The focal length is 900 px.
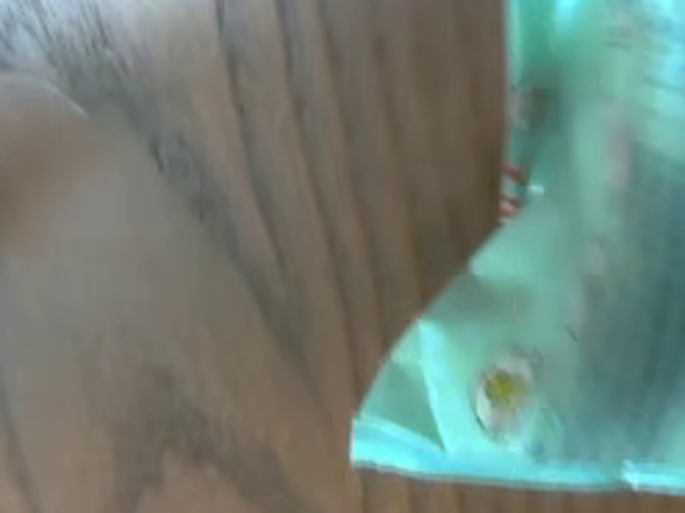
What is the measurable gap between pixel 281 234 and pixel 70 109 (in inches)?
1.58

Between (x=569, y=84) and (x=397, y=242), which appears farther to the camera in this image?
(x=397, y=242)

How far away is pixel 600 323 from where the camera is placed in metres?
0.105

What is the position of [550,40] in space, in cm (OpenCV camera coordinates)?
(2.9, -3.0, 12.4)

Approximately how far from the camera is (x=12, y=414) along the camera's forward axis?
0.641 feet

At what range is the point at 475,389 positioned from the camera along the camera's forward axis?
12.6 centimetres

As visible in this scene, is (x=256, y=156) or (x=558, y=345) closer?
(x=558, y=345)

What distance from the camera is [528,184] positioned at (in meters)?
0.135

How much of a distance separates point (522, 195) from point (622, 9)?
0.189 feet

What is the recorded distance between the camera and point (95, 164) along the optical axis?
159mm

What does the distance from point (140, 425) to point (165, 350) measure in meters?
0.022

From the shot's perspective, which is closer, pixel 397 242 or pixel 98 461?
pixel 397 242

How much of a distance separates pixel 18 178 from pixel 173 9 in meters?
0.046

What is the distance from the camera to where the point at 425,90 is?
0.451ft

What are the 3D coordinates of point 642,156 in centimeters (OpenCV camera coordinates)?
(2.8, -0.9, 8.3)

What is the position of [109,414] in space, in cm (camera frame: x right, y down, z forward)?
(-4.7, 3.3, 18.9)

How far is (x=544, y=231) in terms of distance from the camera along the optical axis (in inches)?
5.12

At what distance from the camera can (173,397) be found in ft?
0.597

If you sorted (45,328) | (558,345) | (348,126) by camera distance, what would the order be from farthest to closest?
1. (45,328)
2. (348,126)
3. (558,345)

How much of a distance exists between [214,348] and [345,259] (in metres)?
0.034

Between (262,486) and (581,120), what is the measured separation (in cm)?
10.5

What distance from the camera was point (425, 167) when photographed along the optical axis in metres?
0.144

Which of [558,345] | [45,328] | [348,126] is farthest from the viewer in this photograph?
[45,328]
